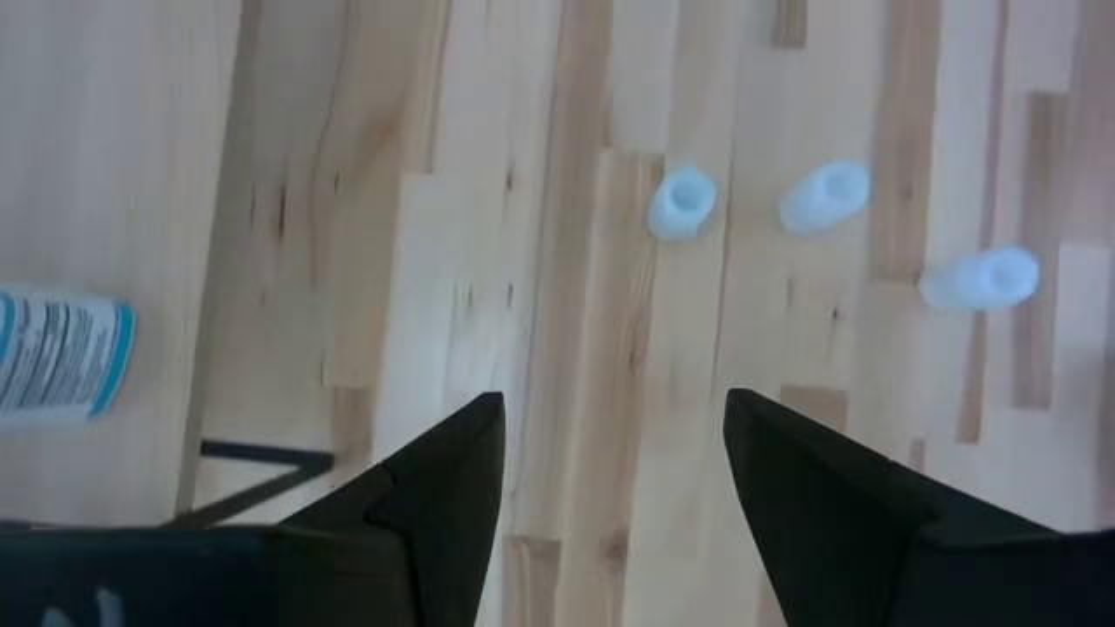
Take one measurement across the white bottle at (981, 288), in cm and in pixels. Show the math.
Physical span ≈ 3.1 cm
Edges: (974, 256), (987, 309)
Apparent span = √((987 − 974)² + (309 − 256)²) = 55 px
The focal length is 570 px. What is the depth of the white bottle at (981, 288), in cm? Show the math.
Depth = focal length × physical span ÷ apparent span = 570 × 3.1 ÷ 55 = 32.1 cm
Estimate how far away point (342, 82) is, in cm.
39.0
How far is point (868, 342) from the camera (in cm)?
37.2
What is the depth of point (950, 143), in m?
0.377
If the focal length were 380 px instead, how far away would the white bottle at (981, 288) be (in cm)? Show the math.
Depth = focal length × physical span ÷ apparent span = 380 × 3.1 ÷ 55 = 21.4 cm
